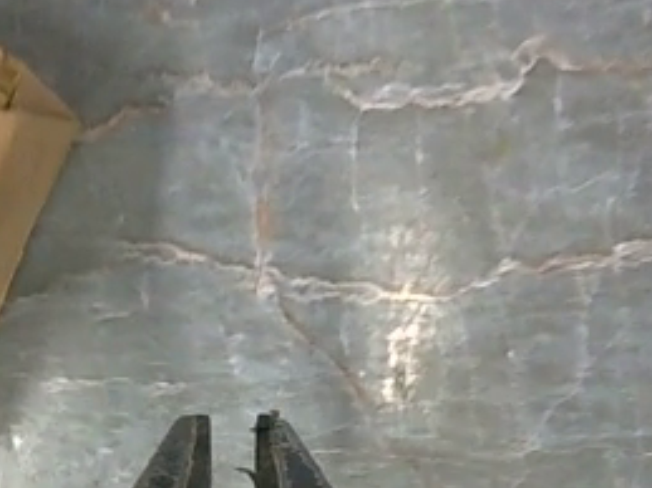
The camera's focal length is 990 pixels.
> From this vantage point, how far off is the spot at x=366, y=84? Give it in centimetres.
20.3 centimeters.
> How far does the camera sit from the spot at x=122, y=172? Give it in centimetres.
20.2 centimeters.
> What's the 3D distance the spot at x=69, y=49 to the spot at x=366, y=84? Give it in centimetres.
6.1 centimeters.
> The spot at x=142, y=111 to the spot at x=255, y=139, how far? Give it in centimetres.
2.4 centimeters.
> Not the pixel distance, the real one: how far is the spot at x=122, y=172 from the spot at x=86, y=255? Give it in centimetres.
1.9 centimeters.
